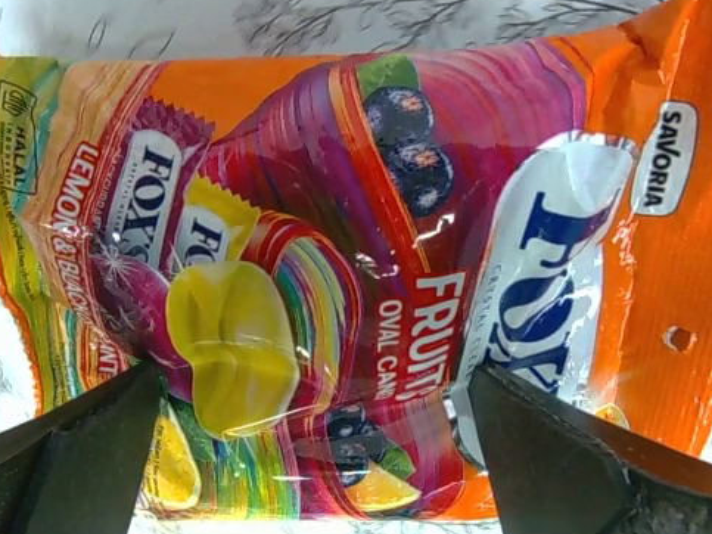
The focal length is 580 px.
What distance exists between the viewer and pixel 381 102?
4.35 inches

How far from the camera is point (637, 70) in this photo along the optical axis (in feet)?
0.379

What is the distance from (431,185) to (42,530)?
88 millimetres

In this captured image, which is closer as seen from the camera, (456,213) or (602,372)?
(456,213)

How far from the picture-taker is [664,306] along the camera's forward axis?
130 mm

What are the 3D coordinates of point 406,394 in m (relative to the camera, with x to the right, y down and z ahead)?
(0.011, 0.029, 0.131)

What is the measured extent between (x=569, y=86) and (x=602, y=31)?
0.017 m

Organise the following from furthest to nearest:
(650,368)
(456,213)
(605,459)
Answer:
(650,368), (456,213), (605,459)

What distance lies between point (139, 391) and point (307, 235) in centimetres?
5.2

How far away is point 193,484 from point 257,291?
0.187 feet

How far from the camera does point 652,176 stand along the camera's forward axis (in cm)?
12.1

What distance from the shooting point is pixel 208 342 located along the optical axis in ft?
0.408

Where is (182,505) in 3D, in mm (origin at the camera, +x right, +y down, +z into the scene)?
(-45, 61, 142)

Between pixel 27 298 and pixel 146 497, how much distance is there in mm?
59

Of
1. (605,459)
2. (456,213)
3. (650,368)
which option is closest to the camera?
(605,459)

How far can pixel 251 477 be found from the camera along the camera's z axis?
0.138 meters

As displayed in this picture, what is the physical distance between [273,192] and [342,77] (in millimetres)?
25

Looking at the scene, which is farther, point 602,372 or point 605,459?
point 602,372

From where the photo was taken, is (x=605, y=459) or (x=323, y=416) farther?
(x=323, y=416)

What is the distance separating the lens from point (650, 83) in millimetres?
116

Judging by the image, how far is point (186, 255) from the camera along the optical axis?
11.8 centimetres

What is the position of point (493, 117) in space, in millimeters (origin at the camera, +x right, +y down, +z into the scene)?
(25, -28, 111)

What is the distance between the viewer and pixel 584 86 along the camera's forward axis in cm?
11.3
